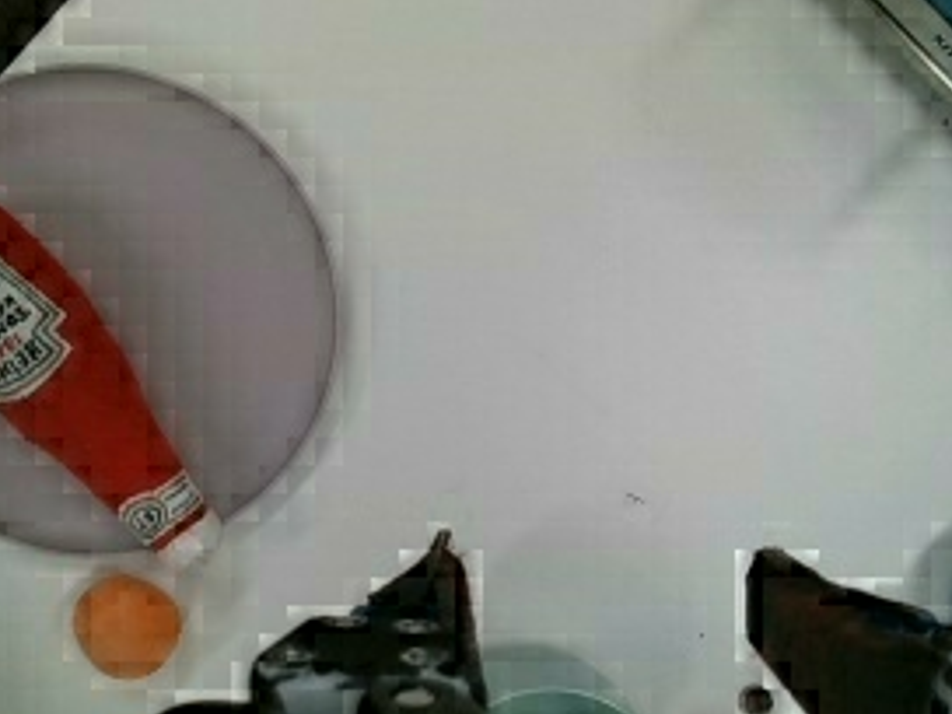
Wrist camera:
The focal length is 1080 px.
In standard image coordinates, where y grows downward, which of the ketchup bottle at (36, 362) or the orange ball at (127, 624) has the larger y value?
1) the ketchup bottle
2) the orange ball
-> 2) the orange ball
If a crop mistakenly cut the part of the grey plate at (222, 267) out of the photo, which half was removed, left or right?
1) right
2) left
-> 2) left
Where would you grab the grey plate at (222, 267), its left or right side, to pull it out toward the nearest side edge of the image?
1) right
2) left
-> 2) left
